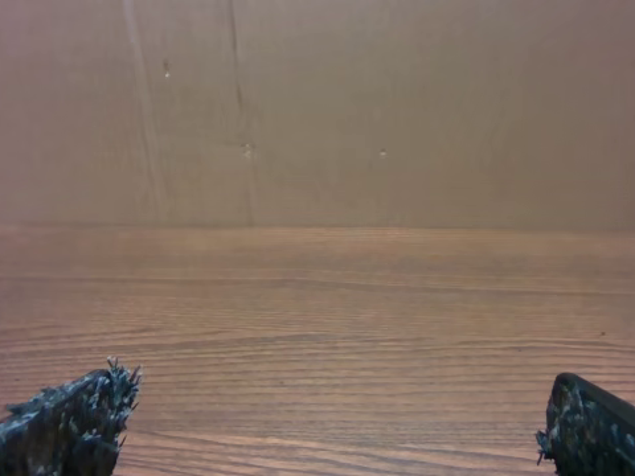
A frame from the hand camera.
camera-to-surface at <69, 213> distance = 695 mm
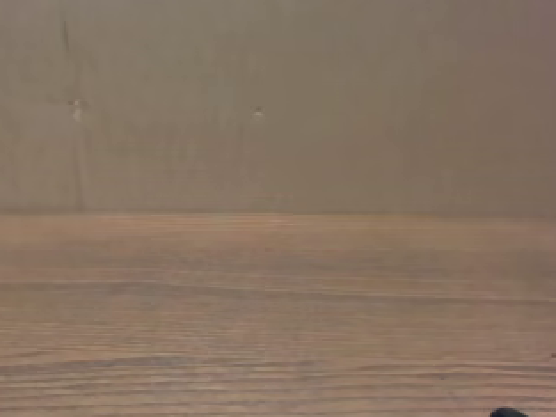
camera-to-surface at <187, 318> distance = 445 mm
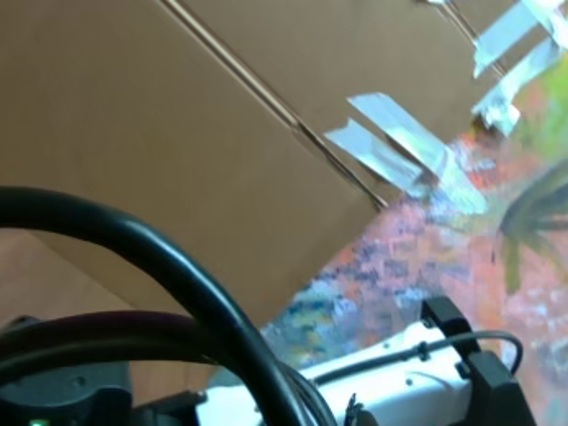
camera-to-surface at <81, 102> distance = 861 mm
